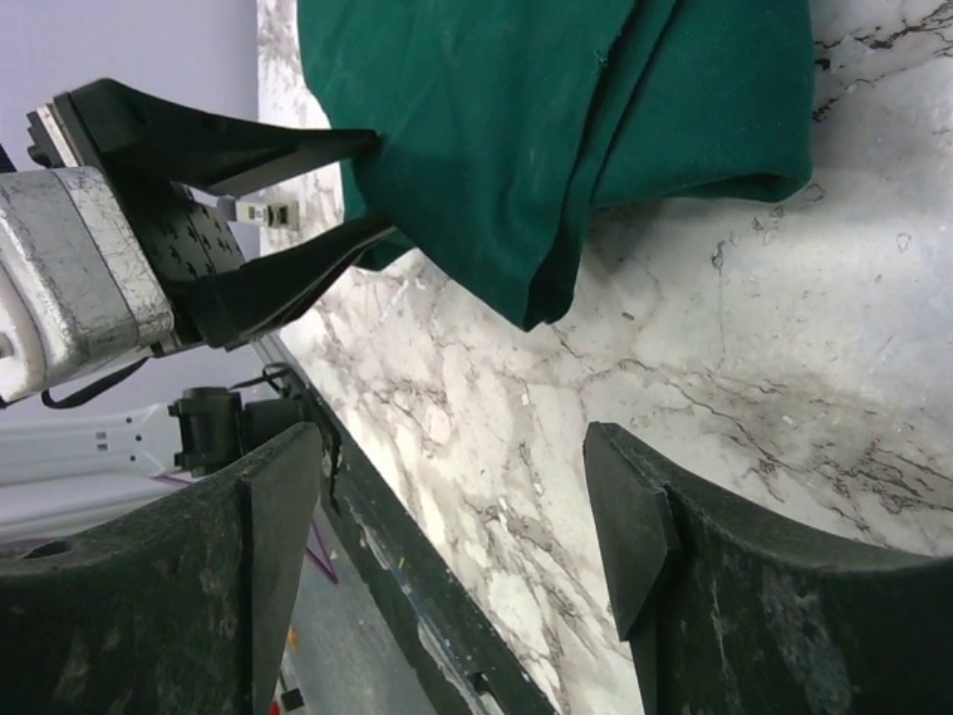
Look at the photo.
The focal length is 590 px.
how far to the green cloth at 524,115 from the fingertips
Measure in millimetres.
102
